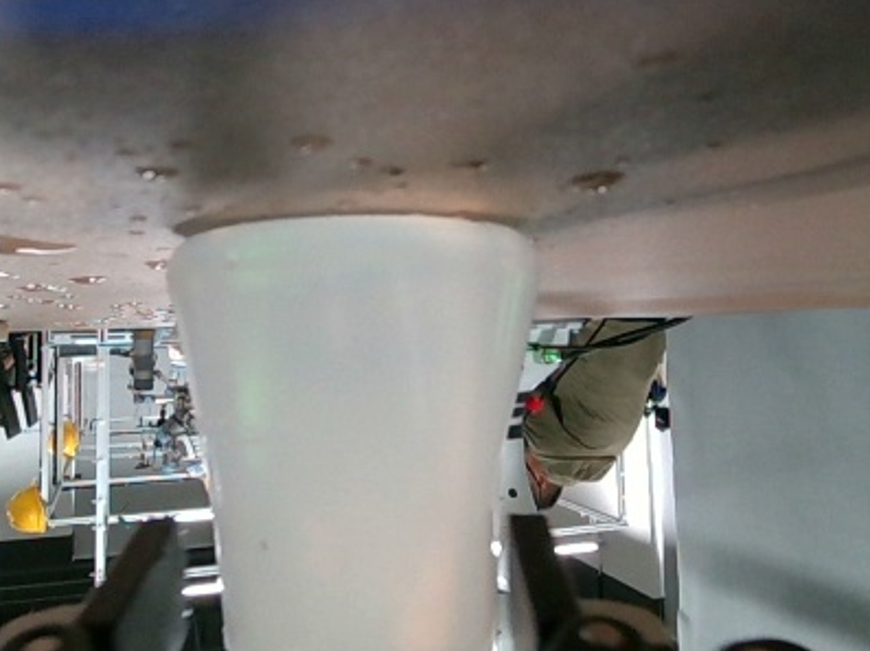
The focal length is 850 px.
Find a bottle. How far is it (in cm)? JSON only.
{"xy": [353, 476], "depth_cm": 13.3}
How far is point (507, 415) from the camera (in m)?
0.149
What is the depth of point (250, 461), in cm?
13.7
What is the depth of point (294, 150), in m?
0.085
